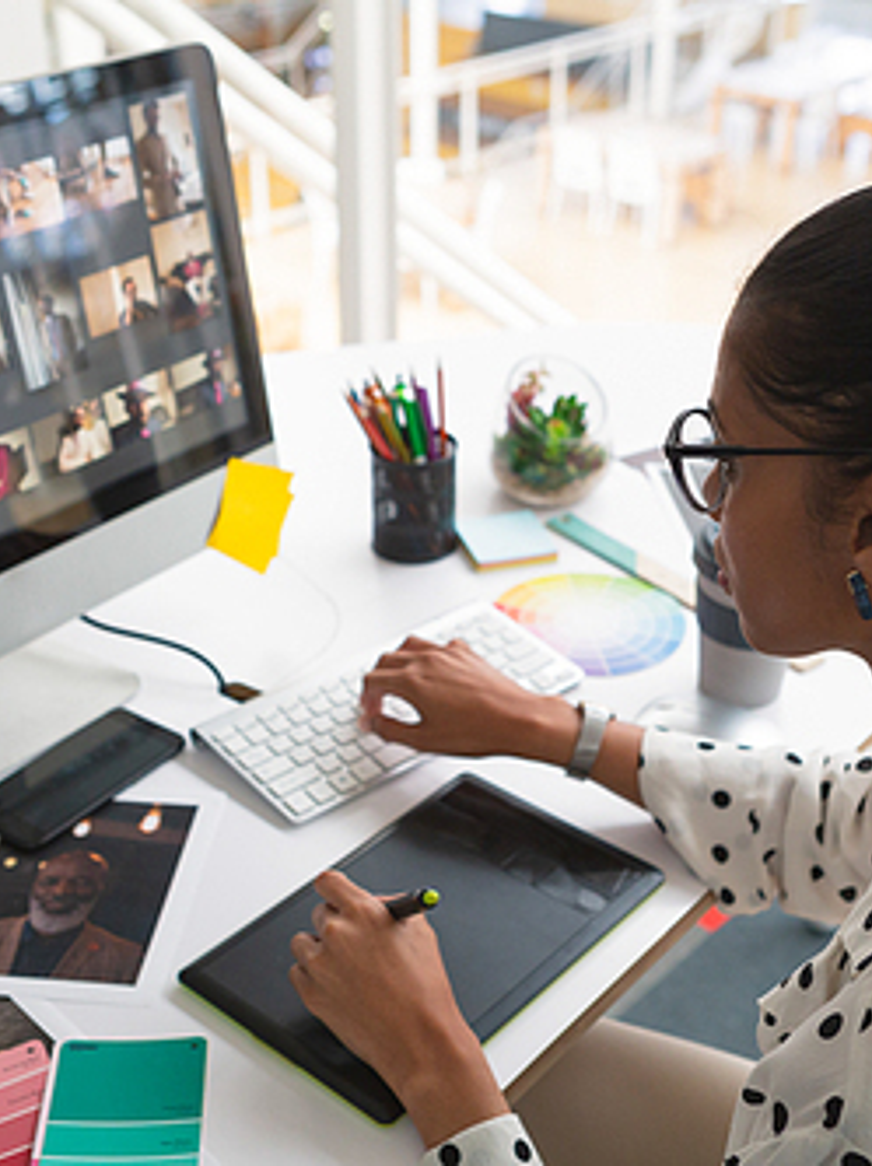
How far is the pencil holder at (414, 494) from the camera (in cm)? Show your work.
Edges: (447, 441), (447, 555)
Real size across the line of sight ~ 11.4 cm
Size in the image = 555 - 441 = 114 px
Focal length ~ 1330 px
Distance = focal length * real size / size in the image = 1330 * 11.4 / 114 = 133.0 cm
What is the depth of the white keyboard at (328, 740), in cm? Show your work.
Edges: (241, 780), (532, 634)
Real size across the line of sight ~ 26.8 cm
Size in the image = sqrt((532 - 241)**2 + (780 - 634)**2) = 326 px
Distance = focal length * real size / size in the image = 1330 * 26.8 / 326 = 109.3 cm
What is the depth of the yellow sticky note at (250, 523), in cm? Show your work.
Edges: (268, 464), (241, 565)
Real size across the line of sight ~ 9.3 cm
Size in the image = sqrt((268 - 241)**2 + (565 - 464)**2) = 105 px
Distance = focal length * real size / size in the image = 1330 * 9.3 / 105 = 117.8 cm
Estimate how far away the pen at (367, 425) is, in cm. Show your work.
Edges: (351, 388), (392, 462)
Real size across the line of sight ~ 8.4 cm
Size in the image = sqrt((392 - 351)**2 + (462 - 388)**2) = 85 px
Distance = focal length * real size / size in the image = 1330 * 8.4 / 85 = 131.4 cm
